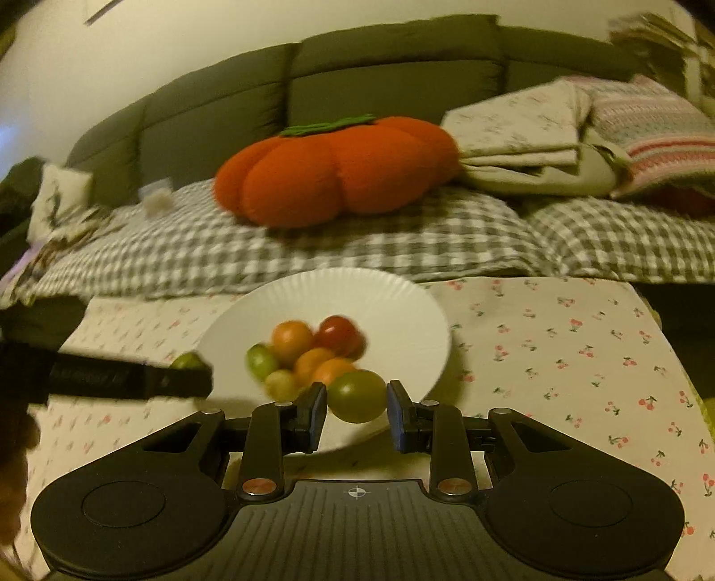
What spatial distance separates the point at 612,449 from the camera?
16.9 centimetres

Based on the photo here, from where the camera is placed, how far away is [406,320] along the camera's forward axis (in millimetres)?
282

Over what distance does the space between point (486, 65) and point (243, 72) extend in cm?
69.8

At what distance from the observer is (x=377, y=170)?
348 mm

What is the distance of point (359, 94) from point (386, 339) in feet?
2.403

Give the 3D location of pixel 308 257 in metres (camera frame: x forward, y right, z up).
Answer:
(0.390, -0.060, 0.062)

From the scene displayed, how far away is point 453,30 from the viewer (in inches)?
24.52

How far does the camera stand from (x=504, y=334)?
28.6cm

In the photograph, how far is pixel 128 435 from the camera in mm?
239

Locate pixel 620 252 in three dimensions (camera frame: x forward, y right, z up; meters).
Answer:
(0.313, 0.322, 0.070)

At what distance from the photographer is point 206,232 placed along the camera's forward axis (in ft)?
1.463

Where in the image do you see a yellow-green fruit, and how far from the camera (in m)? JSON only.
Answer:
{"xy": [356, 396], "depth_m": 0.137}

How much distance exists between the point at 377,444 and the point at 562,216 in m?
0.397

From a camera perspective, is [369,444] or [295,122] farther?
[295,122]

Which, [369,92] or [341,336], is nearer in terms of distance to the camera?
[341,336]

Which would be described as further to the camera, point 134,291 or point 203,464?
point 134,291

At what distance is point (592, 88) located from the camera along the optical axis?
39.7 centimetres

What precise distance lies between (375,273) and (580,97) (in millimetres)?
504
